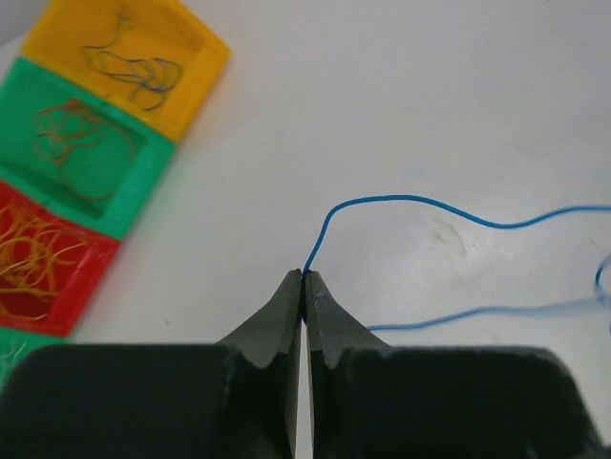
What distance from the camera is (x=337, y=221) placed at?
39.3cm

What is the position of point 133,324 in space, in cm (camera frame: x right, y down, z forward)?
(-19.7, 10.0, 41.9)

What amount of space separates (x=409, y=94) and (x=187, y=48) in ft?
0.858

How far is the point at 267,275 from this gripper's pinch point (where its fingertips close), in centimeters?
25.4

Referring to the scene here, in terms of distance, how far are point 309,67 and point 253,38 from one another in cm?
7.8

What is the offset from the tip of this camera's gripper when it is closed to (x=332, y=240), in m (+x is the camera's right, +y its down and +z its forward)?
(0.027, -0.012, 0.242)

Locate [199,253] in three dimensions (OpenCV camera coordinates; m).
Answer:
(-0.121, 0.020, 0.415)

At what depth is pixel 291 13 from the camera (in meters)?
0.426

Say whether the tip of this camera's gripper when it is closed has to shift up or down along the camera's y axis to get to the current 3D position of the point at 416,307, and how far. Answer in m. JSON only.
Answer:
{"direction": "down", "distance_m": 0.054}

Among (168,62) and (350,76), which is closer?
(350,76)

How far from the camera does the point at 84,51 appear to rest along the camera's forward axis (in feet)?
1.425

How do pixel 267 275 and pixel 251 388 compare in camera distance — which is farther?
pixel 267 275

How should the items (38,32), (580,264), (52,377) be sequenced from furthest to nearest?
(38,32) → (580,264) → (52,377)

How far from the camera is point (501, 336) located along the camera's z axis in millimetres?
355

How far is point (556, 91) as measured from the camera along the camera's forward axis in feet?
1.213

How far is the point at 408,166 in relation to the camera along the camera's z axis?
0.386 meters

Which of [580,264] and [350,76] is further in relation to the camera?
[350,76]

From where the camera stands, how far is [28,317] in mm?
376

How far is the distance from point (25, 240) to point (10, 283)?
0.051 metres

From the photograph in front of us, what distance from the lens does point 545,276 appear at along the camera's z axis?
1.161 ft

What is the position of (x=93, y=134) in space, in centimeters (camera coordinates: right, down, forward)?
(-25.8, -12.1, 44.5)

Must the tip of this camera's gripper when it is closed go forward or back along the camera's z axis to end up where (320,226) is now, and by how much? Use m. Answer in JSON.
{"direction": "forward", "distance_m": 0.246}

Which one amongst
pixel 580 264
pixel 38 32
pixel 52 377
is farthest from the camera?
pixel 38 32

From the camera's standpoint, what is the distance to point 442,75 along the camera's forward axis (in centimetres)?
39.0

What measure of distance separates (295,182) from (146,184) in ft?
0.526

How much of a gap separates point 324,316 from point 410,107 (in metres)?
0.350

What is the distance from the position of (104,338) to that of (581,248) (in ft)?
1.667
